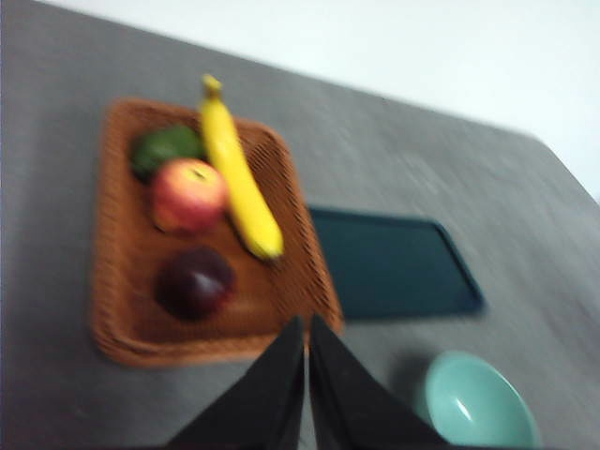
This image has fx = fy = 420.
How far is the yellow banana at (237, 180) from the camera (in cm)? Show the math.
Physical size: about 18.1 cm
Opposite edges: (204, 97), (270, 259)
Size in pixels = sqrt((270 - 204)^2 + (259 - 97)^2) = 175 px
Distance from the camera = focal length * physical size / size in pixels = 420 * 18.1 / 175 = 43.4 cm
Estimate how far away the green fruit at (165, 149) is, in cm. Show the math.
Physical size: about 7.4 cm
Opposite edges: (130, 164), (198, 136)
Size in pixels = sqrt((198 - 130)^2 + (164 - 136)^2) = 74 px
Distance from the camera = focal length * physical size / size in pixels = 420 * 7.4 / 74 = 42.0 cm
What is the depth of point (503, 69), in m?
0.931
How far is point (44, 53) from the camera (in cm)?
52.4
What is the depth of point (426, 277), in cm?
55.5
